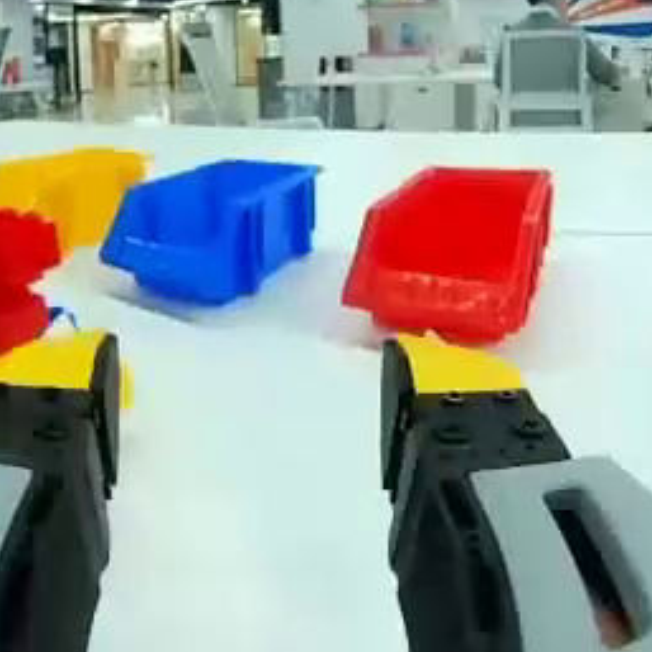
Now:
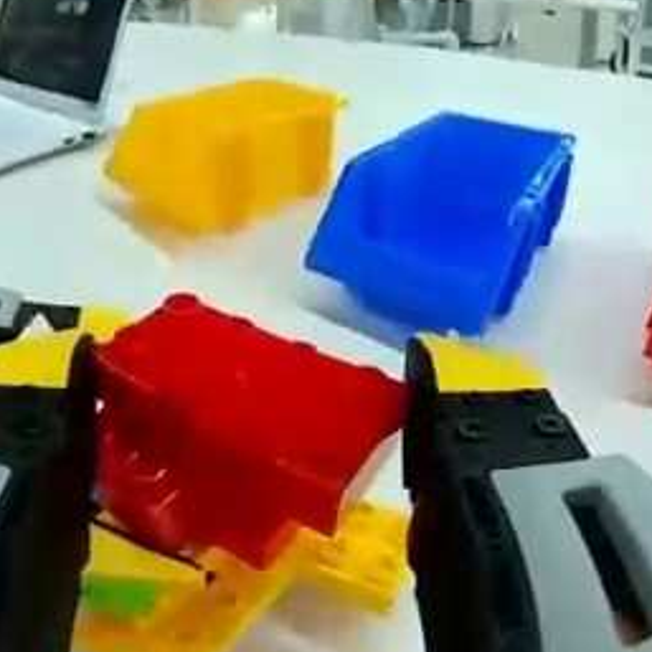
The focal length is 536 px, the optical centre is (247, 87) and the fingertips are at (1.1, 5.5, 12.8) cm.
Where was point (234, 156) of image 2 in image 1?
[60, 195]
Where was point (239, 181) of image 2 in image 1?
[66, 214]
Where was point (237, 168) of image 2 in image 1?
[63, 205]
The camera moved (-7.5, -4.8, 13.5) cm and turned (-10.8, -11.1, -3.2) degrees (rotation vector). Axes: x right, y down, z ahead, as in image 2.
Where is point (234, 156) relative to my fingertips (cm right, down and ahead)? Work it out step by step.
Match in image 1: (60, 195)
Lens distortion: too large to triangulate
Depth by eye ~ 38.5 cm
Right of the camera = (x - centre x) * depth / focal length = (234 - 247) * 38.5 / 536 = -0.9 cm
Down from the camera = (y - centre y) * depth / focal length = (156 - 87) * 38.5 / 536 = 5.0 cm
Offset = (right, down, depth) - fingertips = (-0.9, 5.0, 38.5) - (1.1, 5.5, 12.8) = (-2.0, -0.5, 25.7) cm
If I closed now, would that point be between the fingertips? no
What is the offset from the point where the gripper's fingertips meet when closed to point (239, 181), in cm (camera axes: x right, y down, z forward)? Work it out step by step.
Match in image 1: (66, 214)
Lens distortion: too large to triangulate
Depth by eye ~ 39.4 cm
Right of the camera = (x - centre x) * depth / focal length = (239 - 247) * 39.4 / 536 = -0.6 cm
Down from the camera = (y - centre y) * depth / focal length = (181 - 87) * 39.4 / 536 = 6.9 cm
Offset = (right, down, depth) - fingertips = (-0.6, 6.9, 39.4) - (1.1, 5.5, 12.8) = (-1.7, 1.4, 26.6) cm
If I closed now, would that point be between the fingertips? no
